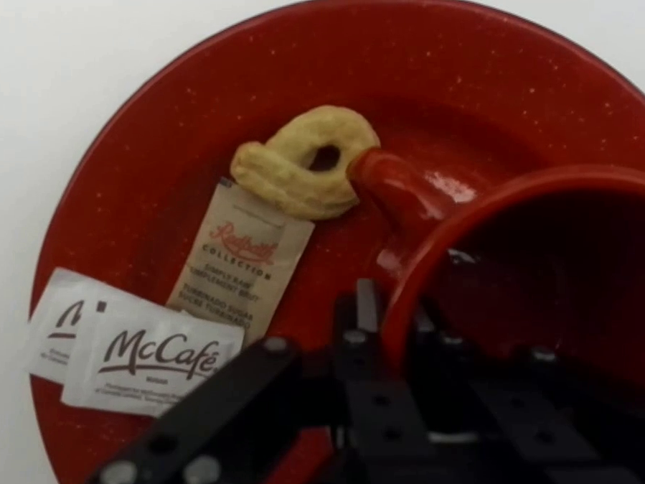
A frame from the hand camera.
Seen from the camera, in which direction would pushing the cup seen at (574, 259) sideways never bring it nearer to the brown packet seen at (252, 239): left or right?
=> Right
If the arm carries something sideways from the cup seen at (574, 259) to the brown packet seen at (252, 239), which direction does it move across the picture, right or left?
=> Left
